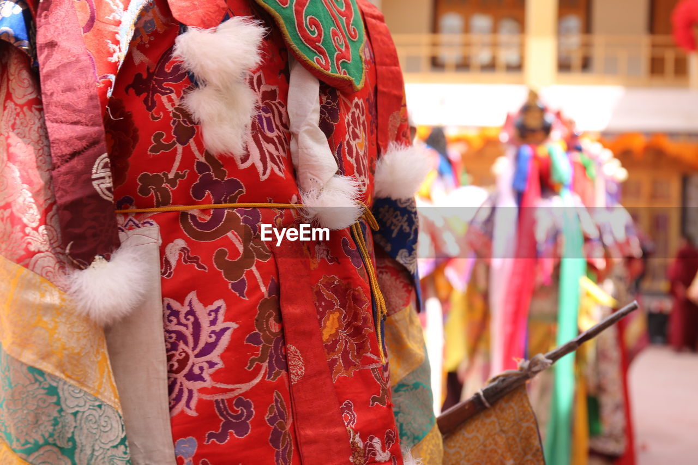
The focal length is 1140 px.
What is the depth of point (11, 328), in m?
1.511
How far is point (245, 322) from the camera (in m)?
1.601
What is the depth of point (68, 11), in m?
1.565
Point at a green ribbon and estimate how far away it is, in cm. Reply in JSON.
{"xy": [564, 318], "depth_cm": 381.9}
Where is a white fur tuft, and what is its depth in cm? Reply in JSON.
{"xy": [222, 81], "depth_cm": 159.4}
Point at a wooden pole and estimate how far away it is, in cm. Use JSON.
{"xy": [521, 375], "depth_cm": 204.8}
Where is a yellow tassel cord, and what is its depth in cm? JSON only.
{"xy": [298, 206], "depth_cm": 167.5}
